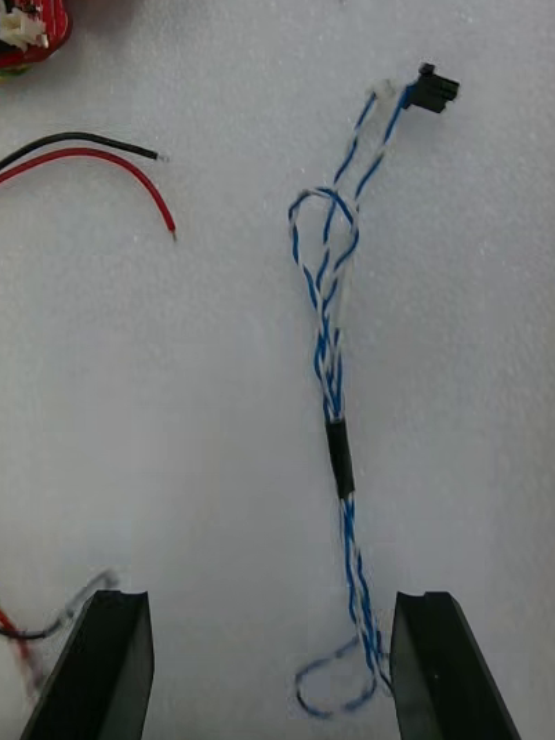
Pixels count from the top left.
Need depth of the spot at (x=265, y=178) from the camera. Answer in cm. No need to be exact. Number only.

14

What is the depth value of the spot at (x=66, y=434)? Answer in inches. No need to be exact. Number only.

6

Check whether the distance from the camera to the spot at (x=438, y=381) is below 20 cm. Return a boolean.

true

